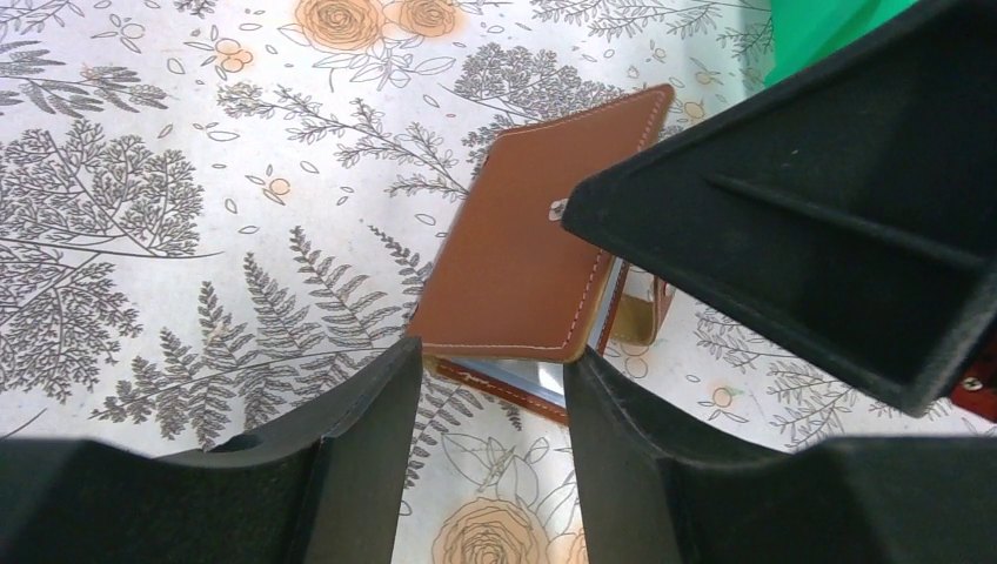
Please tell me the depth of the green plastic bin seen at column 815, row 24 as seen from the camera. Around 9.7 in
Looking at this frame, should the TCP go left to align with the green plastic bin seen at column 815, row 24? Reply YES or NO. NO
